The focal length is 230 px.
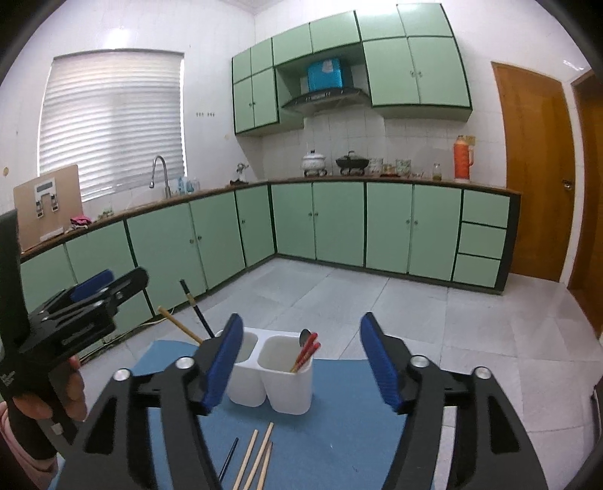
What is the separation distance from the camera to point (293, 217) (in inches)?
82.78

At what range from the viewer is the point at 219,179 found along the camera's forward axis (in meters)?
2.22

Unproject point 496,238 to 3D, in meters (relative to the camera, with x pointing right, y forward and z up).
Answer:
(1.353, 1.178, 0.124)

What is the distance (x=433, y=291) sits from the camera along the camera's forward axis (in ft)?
4.88

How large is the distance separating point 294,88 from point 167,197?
1716 millimetres

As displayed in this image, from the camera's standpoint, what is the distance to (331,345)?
1138 mm

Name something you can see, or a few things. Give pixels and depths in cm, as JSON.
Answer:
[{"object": "orange thermos", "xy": [462, 158], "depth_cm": 120.8}]

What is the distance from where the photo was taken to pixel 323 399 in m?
0.33

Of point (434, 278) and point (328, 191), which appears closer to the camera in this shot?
point (434, 278)

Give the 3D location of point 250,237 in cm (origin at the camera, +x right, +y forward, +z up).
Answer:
(-45.0, 202.3, 17.3)

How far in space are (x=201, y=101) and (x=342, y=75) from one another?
4.631ft

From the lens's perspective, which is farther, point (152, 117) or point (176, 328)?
point (152, 117)

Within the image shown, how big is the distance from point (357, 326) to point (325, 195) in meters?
1.09

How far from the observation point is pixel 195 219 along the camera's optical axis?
150.1 centimetres

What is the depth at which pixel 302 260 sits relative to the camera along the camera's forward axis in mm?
2263

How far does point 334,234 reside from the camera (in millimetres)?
1930

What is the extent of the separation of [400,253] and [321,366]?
1.46 meters

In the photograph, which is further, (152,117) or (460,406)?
(152,117)
